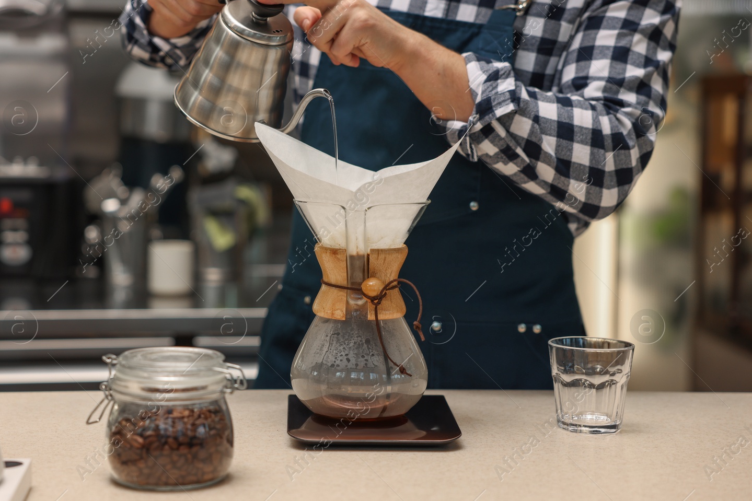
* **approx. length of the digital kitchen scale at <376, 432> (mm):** 162
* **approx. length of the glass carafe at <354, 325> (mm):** 200
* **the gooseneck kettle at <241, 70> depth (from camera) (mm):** 1241
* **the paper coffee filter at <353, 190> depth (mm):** 1149
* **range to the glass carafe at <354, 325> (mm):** 1126
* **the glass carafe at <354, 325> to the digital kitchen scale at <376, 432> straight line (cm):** 10.2
